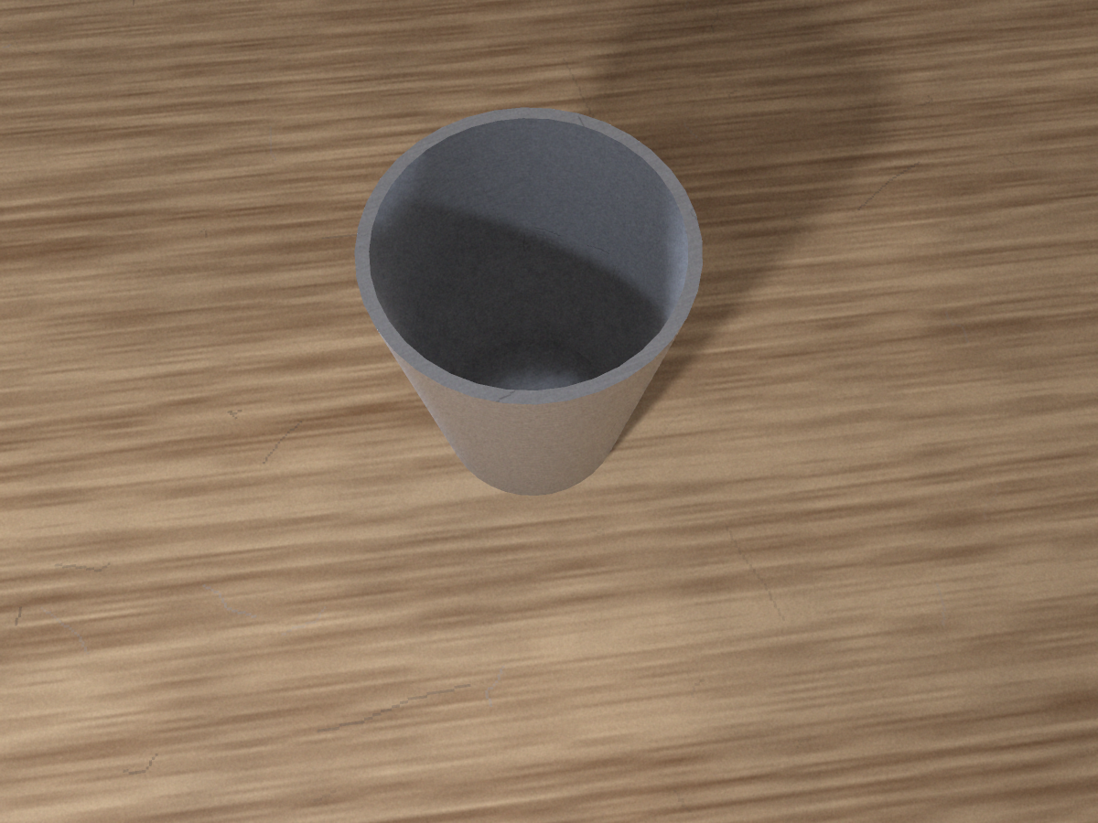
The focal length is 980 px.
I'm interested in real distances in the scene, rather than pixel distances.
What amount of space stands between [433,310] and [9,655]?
145 millimetres

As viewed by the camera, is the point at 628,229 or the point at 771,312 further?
the point at 771,312

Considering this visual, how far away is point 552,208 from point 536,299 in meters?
0.04

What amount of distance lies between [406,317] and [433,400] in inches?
1.19

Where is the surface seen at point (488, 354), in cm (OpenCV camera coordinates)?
(-1.8, -1.7, 29.0)

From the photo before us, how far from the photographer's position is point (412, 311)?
238 millimetres

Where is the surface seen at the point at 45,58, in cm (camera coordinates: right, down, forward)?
(-17.4, -12.2, 33.9)

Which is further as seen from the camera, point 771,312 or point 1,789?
point 771,312

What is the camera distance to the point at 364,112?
0.33 m

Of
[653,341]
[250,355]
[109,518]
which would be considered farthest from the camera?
[250,355]

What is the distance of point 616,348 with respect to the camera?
269mm

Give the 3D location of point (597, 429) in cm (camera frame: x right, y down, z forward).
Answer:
(1.1, 0.4, 22.4)

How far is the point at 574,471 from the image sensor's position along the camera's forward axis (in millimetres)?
258

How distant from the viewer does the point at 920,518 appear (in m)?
0.28

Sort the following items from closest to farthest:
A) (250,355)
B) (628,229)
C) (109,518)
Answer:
(628,229) < (109,518) < (250,355)

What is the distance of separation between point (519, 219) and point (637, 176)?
0.04 metres

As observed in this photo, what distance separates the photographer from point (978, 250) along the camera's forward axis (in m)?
0.31

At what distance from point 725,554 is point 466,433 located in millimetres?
88

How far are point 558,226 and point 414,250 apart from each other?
0.04m

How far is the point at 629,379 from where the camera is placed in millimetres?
196

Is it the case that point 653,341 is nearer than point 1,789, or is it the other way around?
point 653,341

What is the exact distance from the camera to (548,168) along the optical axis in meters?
0.23

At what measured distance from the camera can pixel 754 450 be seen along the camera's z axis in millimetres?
283
